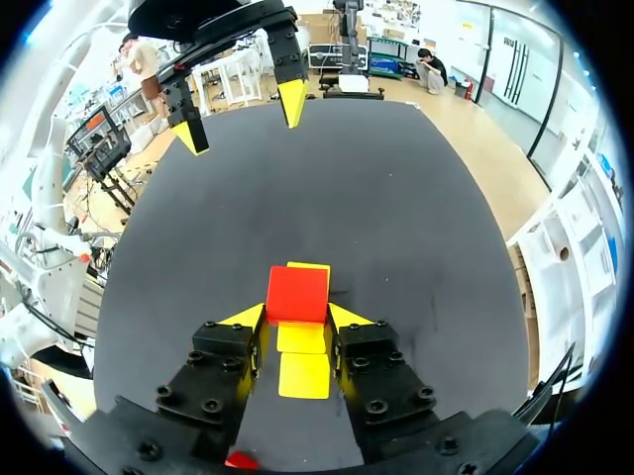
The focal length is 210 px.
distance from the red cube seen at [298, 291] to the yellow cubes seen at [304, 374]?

Approx. 55 millimetres.

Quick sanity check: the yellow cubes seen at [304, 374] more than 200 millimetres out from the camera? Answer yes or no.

No.

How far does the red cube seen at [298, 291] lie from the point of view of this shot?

Approx. 105 millimetres.

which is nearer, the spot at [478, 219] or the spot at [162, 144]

The spot at [478, 219].

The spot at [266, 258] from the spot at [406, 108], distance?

Approx. 529 millimetres.

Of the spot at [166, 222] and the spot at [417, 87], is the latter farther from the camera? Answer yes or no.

Yes.

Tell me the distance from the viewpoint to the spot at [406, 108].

Approx. 449 millimetres.

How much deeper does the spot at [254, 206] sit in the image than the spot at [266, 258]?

Approx. 46 millimetres.

